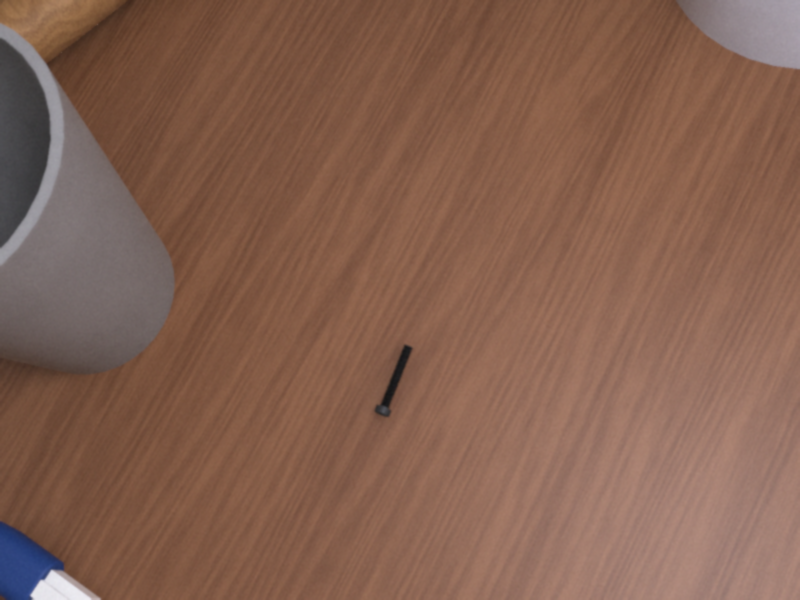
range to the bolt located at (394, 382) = 290 millimeters.
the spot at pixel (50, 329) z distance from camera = 252 millimeters.
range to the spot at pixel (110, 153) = 330 millimeters.
